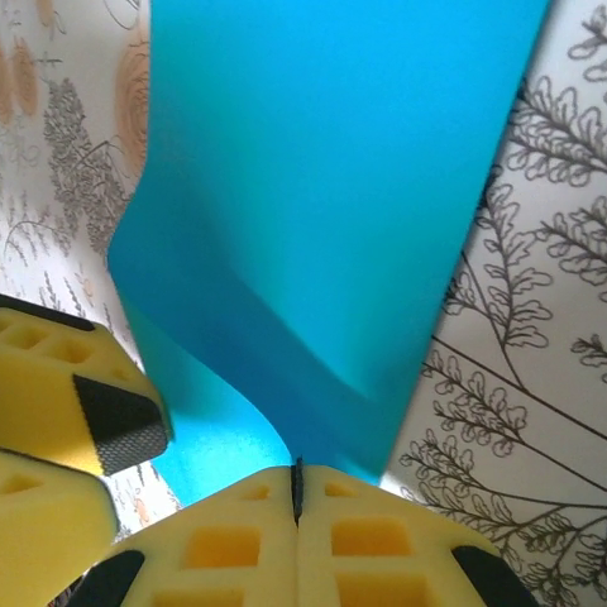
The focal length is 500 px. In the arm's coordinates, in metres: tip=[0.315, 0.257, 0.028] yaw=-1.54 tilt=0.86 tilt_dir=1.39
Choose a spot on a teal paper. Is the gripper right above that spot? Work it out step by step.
Teal paper: at (325, 133)
Going straight down, the gripper lands at: (350, 459)
Error right in the picture ≈ -0.007 m
Error up in the picture ≈ 0.064 m
Picture right, in the arm's axes = (cos(yaw), sin(yaw)) = (cos(-1.54), sin(-1.54)) = (0.031, -1.000)
Picture up, in the arm's axes = (-sin(yaw), cos(yaw)) = (1.000, 0.031)
Move = error right * picture right + error up * picture up = -0.007 * (0.031, -1.000) + 0.064 * (1.000, 0.031) = (0.064, 0.009) m
New position = tip + move = (0.315, 0.257) + (0.064, 0.009) = (0.379, 0.266) m
Length of the move = sqrt(0.064^2 + 0.009^2) = 0.065 m
Lined up (within 0.02 m)? 0.065 >= 0.02, so no
